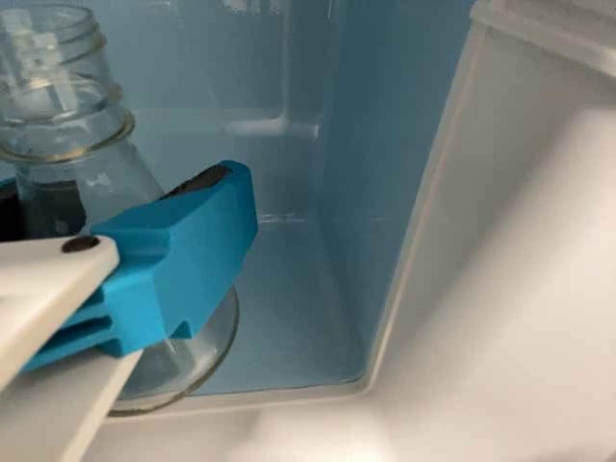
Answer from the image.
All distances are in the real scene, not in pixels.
The distance from the spot at pixel (588, 216) to the spot at pixel (536, 403) is 0.048 meters.
As the crow flies, the spot at pixel (297, 76) to the spot at pixel (593, 388) is 0.194 meters.
Taking depth into account, the spot at pixel (199, 52) and the spot at pixel (267, 320) are 0.141 meters apart.
Between the spot at pixel (588, 216) and the spot at pixel (199, 52), the one lying at greater depth is the spot at pixel (199, 52).
The estimated depth of the spot at pixel (297, 76) from the camera is 0.229 meters.
The distance from the camera to the spot at pixel (267, 320) comes out to 0.211 meters.
Seen from the camera, of the spot at pixel (536, 403) and the spot at pixel (223, 430) the further one is the spot at pixel (223, 430).
In camera coordinates, the spot at pixel (593, 388) has a depth of 0.088 meters.
